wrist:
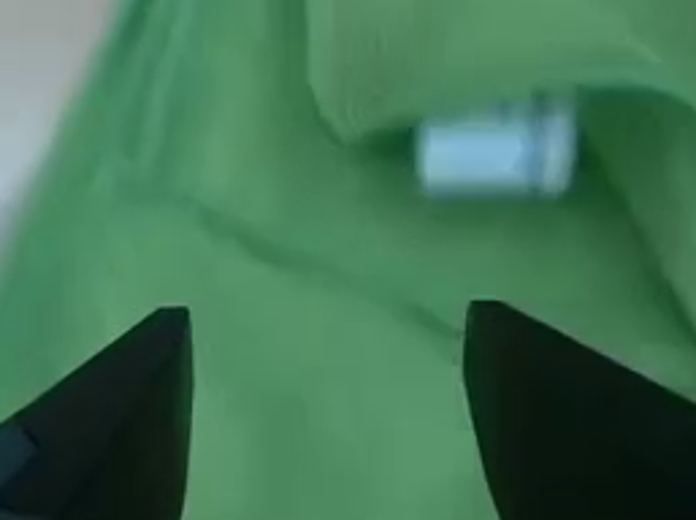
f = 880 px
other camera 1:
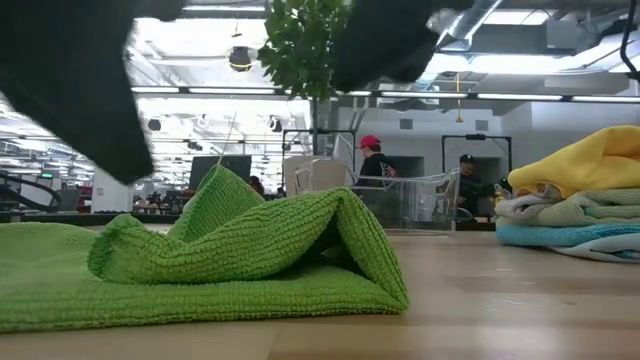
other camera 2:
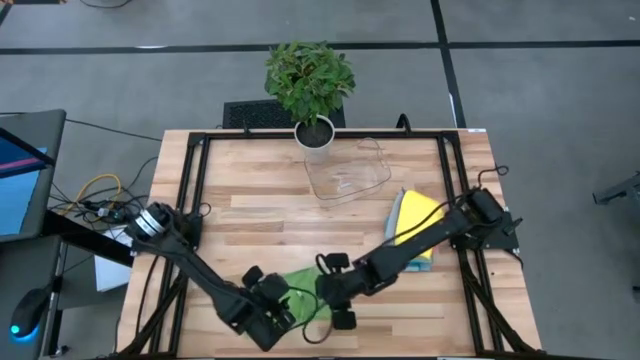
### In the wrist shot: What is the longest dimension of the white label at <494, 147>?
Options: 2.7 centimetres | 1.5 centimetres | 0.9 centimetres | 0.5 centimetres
2.7 centimetres

